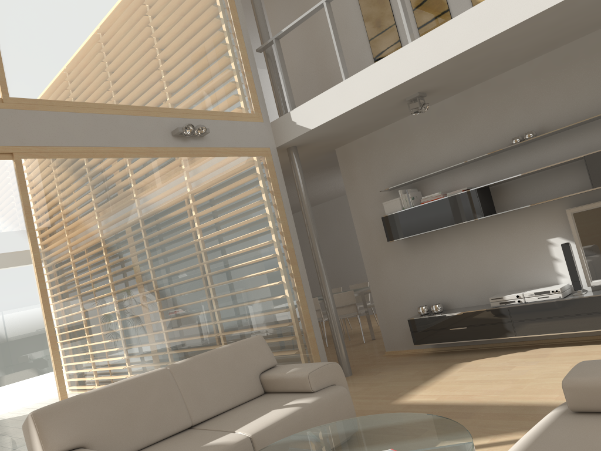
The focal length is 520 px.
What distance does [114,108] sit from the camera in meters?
4.64

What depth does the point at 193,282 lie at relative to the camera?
4.80 metres

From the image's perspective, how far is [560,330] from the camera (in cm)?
476

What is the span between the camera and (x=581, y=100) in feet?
15.5

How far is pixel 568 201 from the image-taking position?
4879mm

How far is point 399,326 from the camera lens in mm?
6346

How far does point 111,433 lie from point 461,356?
12.1ft

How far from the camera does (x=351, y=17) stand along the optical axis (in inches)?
251

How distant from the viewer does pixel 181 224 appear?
4.85 meters

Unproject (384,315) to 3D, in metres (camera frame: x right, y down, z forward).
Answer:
(1.05, 1.12, 6.49)

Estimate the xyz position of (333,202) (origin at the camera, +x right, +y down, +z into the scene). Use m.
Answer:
(0.76, -0.53, 11.86)

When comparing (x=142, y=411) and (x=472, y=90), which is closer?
(x=142, y=411)

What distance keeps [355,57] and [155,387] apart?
461 centimetres

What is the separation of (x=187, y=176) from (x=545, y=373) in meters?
3.59

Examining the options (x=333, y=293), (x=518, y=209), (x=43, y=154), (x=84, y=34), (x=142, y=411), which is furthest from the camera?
(x=333, y=293)

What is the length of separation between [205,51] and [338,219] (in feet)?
22.2

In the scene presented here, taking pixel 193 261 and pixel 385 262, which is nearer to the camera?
pixel 193 261

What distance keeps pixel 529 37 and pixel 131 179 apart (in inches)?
142

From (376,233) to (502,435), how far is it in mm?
3492

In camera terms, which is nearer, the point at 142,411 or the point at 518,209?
the point at 142,411

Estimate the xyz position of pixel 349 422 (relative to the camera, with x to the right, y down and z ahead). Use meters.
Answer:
(0.28, 1.11, 2.93)

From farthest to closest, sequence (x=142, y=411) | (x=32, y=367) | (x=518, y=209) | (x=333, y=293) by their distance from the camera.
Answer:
(x=333, y=293) > (x=518, y=209) > (x=32, y=367) > (x=142, y=411)

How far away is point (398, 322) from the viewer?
20.8 ft
